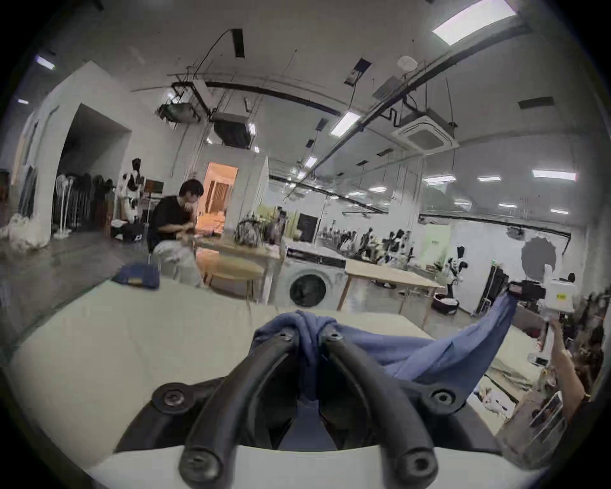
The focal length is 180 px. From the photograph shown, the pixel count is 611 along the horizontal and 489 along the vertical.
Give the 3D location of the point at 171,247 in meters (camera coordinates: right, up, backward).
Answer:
(-1.213, -0.022, -1.345)

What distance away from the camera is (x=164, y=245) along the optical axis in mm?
1330

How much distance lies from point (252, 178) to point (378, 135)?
5.238 meters

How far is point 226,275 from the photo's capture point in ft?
5.214

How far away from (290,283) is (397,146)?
25.437ft

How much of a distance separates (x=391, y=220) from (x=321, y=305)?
6168 mm

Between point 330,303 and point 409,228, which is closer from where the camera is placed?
point 330,303

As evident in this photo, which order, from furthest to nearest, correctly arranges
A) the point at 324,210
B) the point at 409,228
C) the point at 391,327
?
the point at 324,210 > the point at 409,228 > the point at 391,327

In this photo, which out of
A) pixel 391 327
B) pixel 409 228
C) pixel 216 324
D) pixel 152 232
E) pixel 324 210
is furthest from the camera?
pixel 324 210

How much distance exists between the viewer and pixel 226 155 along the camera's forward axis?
5.557m

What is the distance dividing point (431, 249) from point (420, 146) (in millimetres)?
3054

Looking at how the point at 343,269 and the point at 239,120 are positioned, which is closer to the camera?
the point at 343,269

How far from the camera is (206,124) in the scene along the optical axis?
15.271 ft

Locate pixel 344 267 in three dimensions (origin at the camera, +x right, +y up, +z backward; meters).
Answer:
(0.365, -0.212, -1.680)

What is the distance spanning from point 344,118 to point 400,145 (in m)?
4.693

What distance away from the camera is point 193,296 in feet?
2.706

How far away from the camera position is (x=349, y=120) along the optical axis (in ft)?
10.395

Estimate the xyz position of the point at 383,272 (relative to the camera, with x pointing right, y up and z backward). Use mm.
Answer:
(1000, -345, -2171)

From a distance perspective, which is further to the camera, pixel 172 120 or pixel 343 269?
pixel 172 120

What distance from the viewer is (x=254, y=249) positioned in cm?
163.1

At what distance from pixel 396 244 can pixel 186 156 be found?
268.16 inches

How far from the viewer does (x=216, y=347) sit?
0.552 meters

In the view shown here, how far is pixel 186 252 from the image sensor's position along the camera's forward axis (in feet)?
4.524
